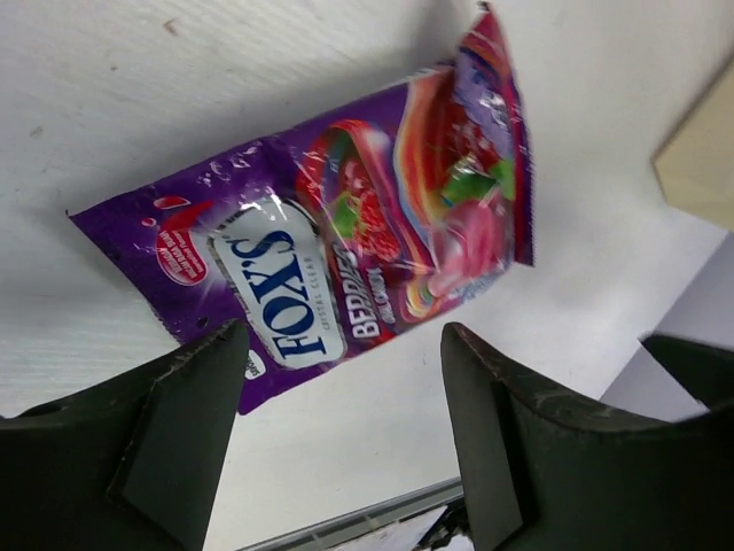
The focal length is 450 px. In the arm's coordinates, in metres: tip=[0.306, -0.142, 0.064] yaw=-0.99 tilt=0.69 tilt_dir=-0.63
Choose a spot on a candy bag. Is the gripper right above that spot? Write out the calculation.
Candy bag: at (344, 247)
Going straight down, the gripper lands at: (309, 299)
Offset right in the image ≈ 0.011 m
Offset up in the image ≈ 0.020 m
Image right, in the arm's axes = (cos(yaw), sin(yaw)) = (cos(-0.99), sin(-0.99)) = (0.549, -0.836)
Image up, in the arm's axes = (-sin(yaw), cos(yaw)) = (0.836, 0.549)
Move = offset right * image right + offset up * image up = 0.011 * (0.549, -0.836) + 0.020 * (0.836, 0.549) = (0.023, 0.002) m
New position = tip + move = (0.306, -0.142) + (0.023, 0.002) = (0.329, -0.140) m
Length of the move = sqrt(0.023^2 + 0.002^2) = 0.023 m
Lined up (within 0.02 m)? 0.023 >= 0.02, so no
